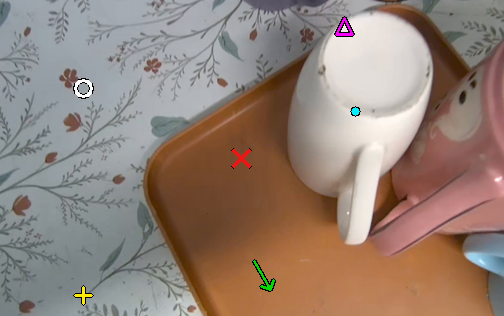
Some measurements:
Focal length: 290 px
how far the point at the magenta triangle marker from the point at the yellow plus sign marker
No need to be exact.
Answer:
248 millimeters
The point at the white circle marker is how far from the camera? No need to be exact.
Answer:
276 millimeters
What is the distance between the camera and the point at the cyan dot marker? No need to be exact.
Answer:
129 millimeters
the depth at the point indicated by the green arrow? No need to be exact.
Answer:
205 millimeters
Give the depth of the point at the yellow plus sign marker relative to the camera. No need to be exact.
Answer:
225 millimeters
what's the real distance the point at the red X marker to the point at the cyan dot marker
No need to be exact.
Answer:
122 millimeters
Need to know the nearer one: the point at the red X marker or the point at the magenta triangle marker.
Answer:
The point at the magenta triangle marker
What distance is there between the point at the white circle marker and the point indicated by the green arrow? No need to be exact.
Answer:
228 millimeters
